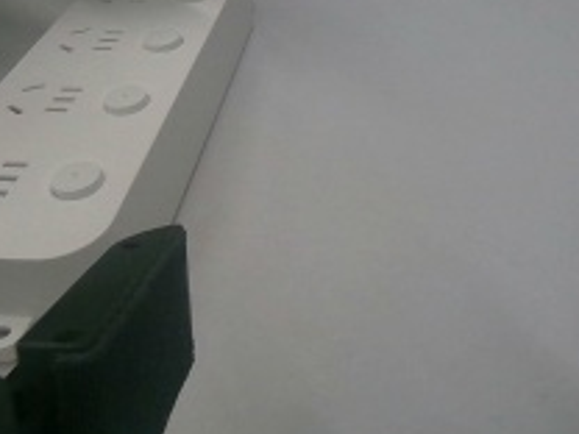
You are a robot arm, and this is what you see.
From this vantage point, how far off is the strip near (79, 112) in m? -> Approx. 0.205 m.
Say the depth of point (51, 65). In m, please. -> Approx. 0.229 m.
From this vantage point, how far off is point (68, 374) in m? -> Approx. 0.066 m.
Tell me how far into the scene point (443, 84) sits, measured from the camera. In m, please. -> Approx. 0.262 m.
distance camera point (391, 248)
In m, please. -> Approx. 0.193 m.
